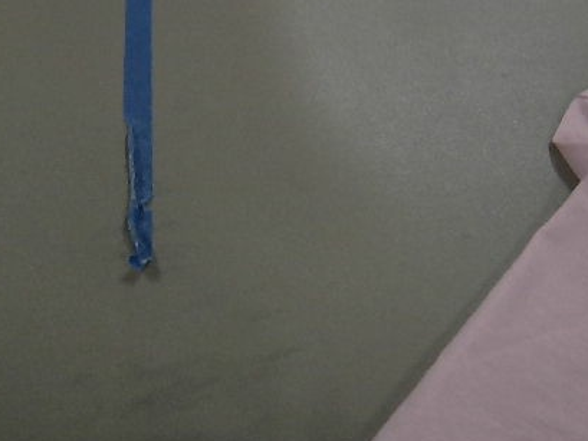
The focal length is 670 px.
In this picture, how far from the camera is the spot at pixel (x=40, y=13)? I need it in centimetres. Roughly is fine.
~25 centimetres
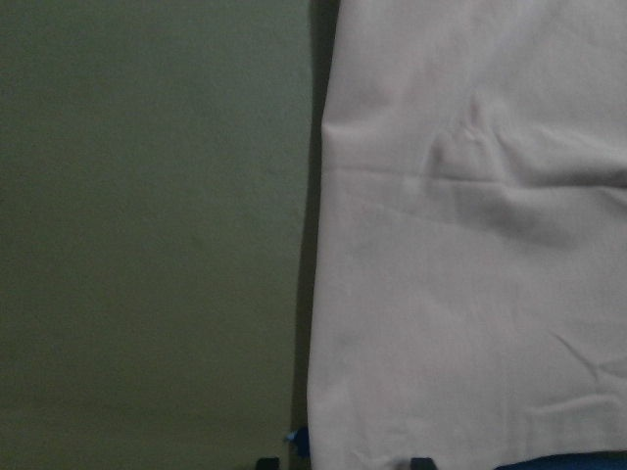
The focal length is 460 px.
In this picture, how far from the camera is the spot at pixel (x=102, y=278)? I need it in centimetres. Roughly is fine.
~15 centimetres
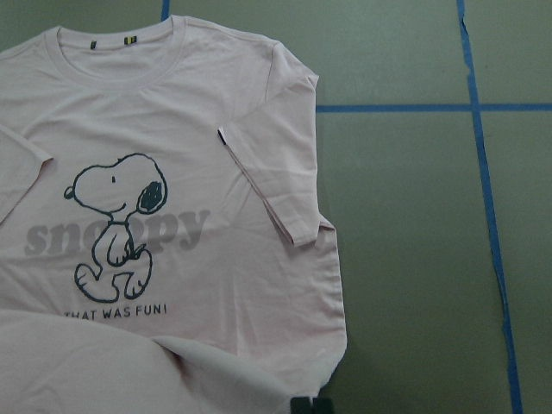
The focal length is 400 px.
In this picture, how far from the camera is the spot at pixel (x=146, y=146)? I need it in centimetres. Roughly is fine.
~46 centimetres
